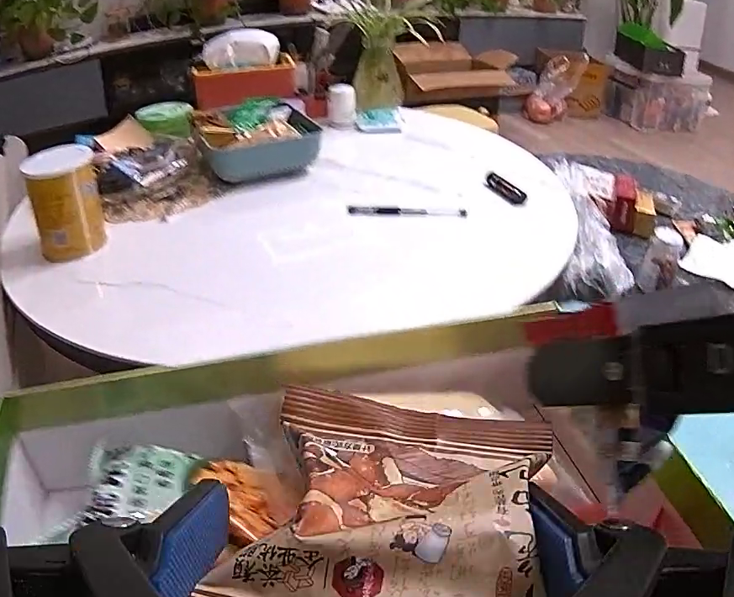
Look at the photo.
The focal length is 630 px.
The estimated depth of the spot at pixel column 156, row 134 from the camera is 94.8 centimeters.
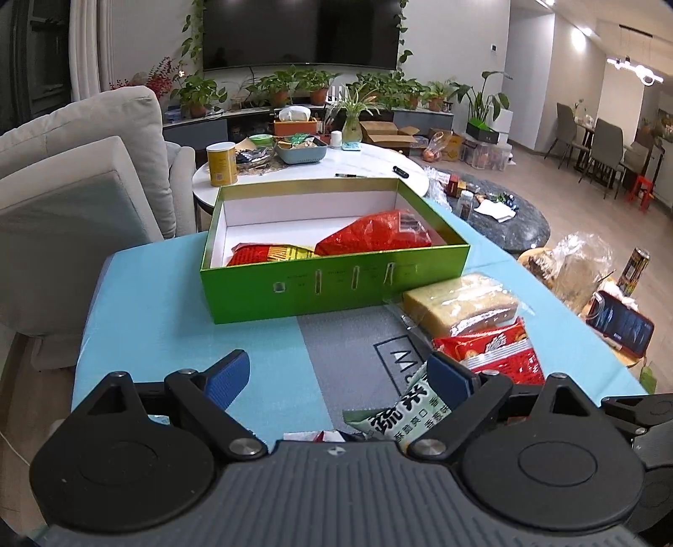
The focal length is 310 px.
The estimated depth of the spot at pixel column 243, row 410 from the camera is 23.7 centimeters.
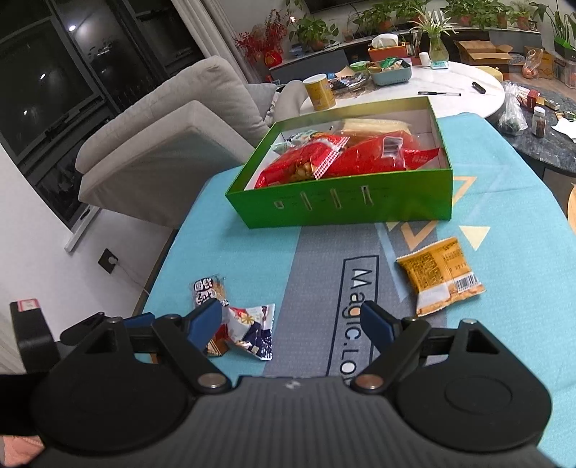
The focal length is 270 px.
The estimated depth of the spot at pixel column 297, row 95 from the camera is 91.8 centimeters.
